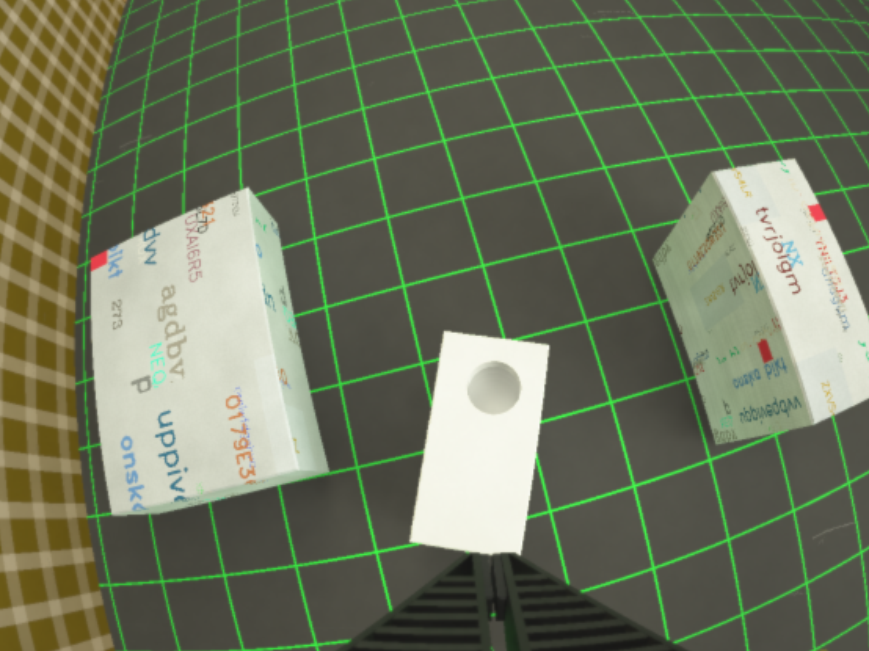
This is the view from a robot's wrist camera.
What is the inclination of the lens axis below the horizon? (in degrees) 72
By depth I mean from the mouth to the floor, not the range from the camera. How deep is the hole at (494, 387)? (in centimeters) 0.9
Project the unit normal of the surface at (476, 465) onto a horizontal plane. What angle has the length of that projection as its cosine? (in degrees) 90
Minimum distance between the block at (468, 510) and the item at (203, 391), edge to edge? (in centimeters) 4.4
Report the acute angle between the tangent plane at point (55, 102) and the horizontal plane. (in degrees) 90
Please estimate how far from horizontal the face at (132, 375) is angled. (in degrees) 0
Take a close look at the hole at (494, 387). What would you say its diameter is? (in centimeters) 1.8
